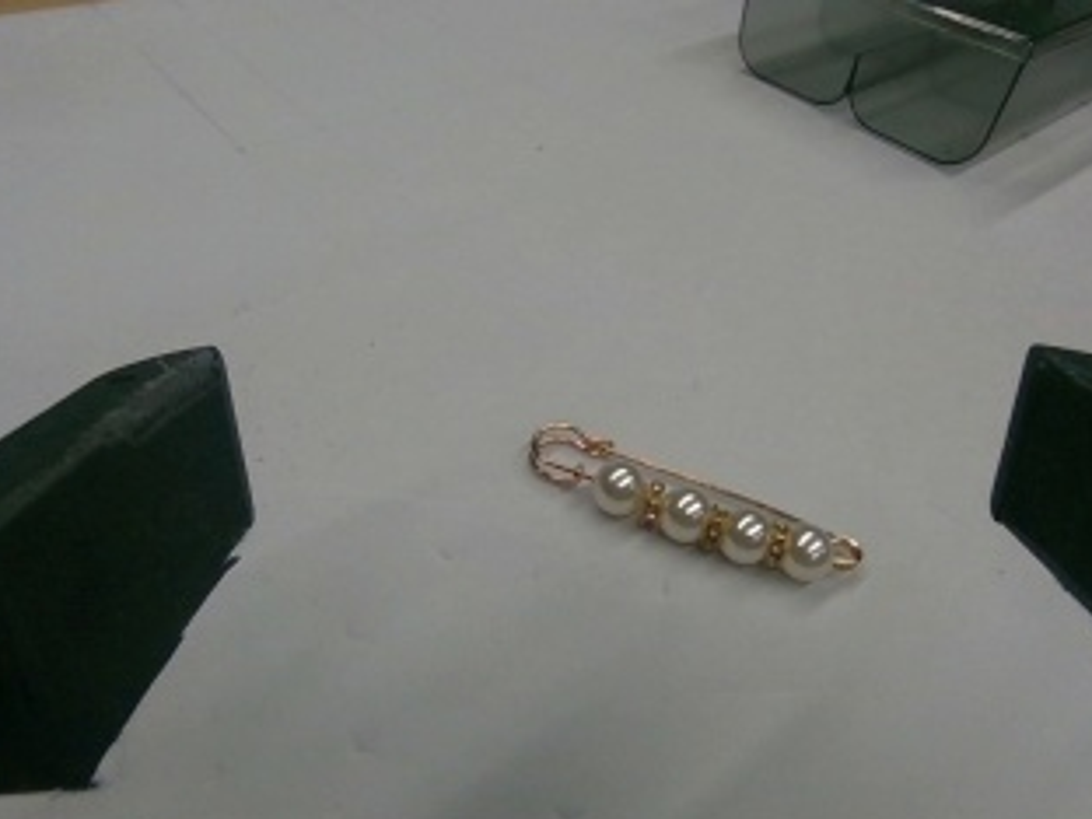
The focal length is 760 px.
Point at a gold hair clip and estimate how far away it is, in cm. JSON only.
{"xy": [701, 516], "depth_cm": 15.9}
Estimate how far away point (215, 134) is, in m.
0.267
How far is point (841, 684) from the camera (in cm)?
14.5
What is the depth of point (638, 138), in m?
0.290
